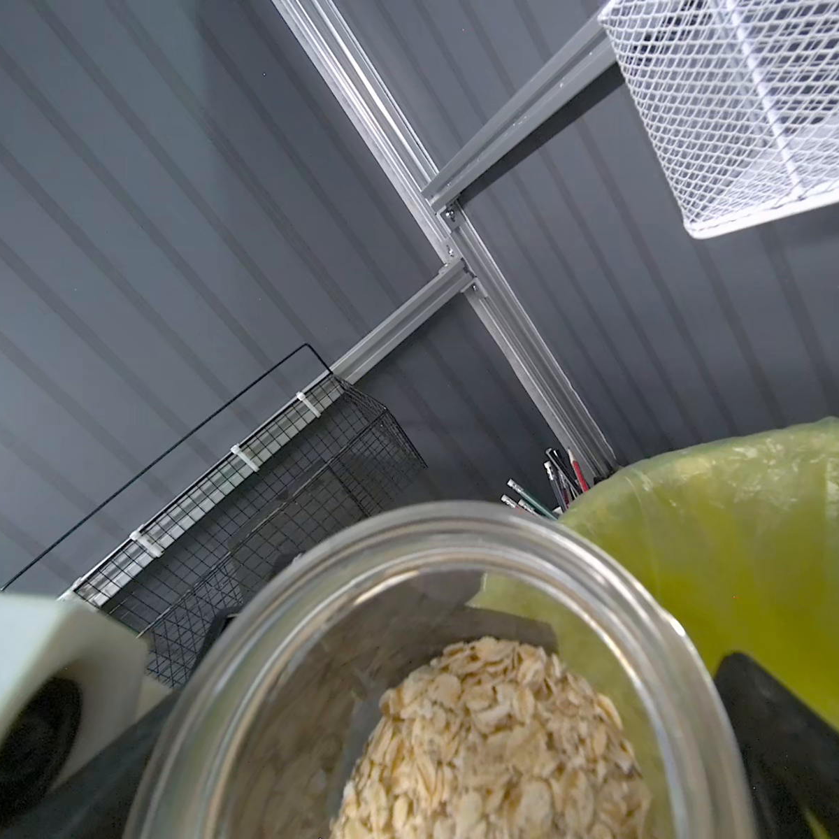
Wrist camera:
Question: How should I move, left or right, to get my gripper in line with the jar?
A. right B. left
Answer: B

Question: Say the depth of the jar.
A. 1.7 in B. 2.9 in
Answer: B

